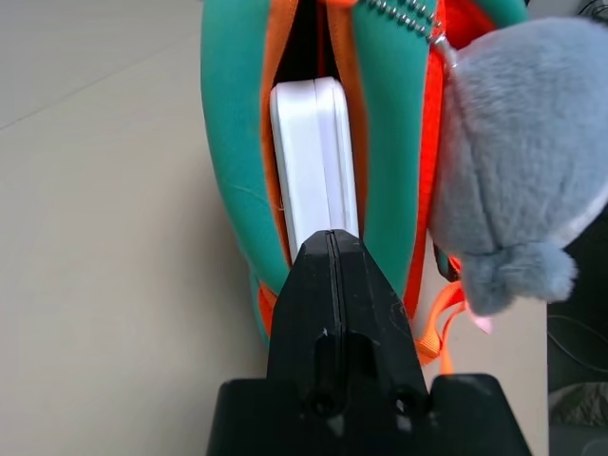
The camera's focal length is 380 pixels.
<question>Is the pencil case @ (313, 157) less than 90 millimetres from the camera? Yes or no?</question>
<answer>No.</answer>
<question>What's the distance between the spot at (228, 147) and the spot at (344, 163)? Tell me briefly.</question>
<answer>Approximately 45 millimetres.</answer>
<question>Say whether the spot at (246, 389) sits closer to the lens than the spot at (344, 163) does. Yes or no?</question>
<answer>Yes.</answer>
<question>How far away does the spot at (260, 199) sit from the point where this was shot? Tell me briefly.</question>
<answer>146 millimetres from the camera.</answer>
